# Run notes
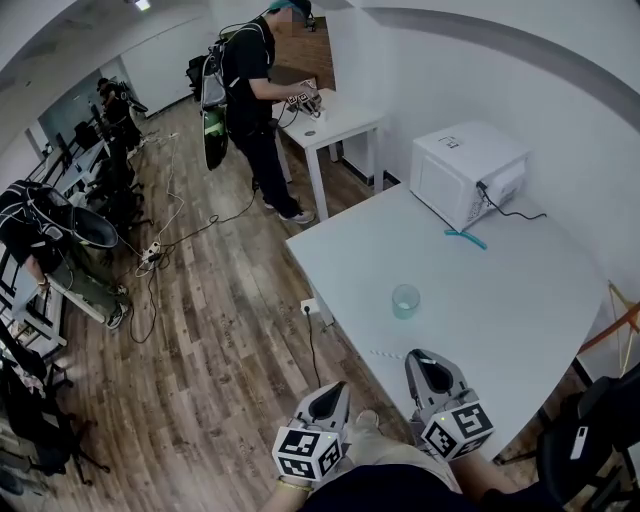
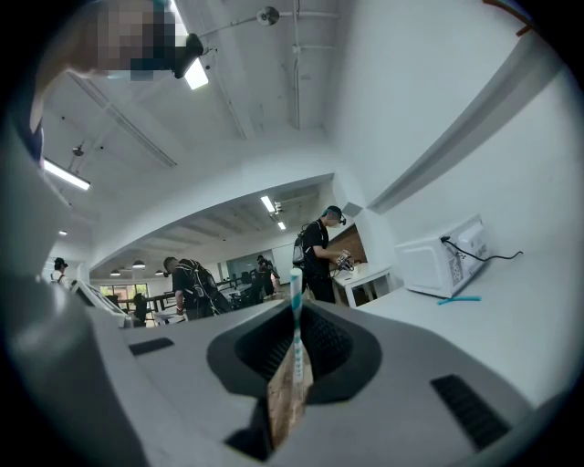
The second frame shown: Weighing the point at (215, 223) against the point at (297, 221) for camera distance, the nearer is the point at (215, 223).
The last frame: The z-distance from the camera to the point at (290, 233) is 494cm.
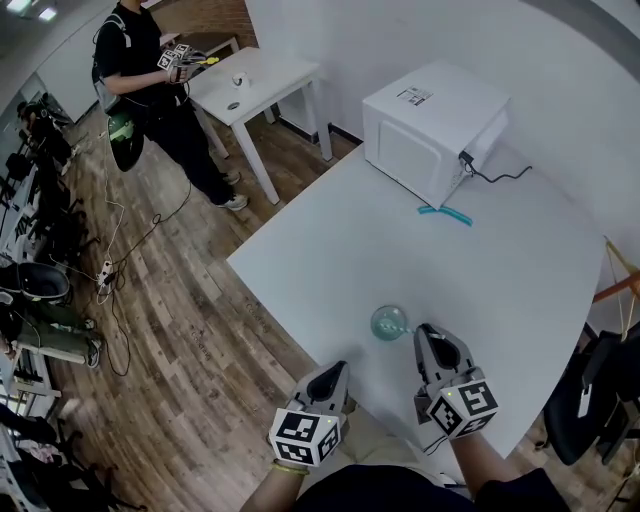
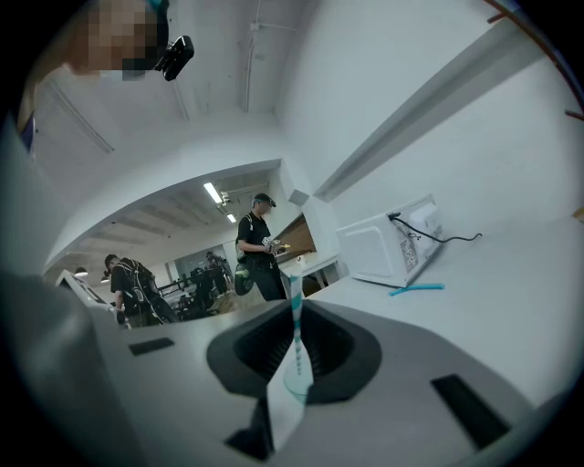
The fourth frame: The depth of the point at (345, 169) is 115cm.
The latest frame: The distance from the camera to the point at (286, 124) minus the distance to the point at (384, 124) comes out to 100cm.
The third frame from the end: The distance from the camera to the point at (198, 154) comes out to 205cm.
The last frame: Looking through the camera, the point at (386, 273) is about 41cm away.
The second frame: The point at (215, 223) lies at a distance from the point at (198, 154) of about 259cm.
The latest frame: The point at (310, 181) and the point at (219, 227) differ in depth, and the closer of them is the point at (310, 181).
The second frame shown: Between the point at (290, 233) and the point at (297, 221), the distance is 50cm.
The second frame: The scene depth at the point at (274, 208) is 411cm.
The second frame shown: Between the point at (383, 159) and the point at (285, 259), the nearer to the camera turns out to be the point at (383, 159).
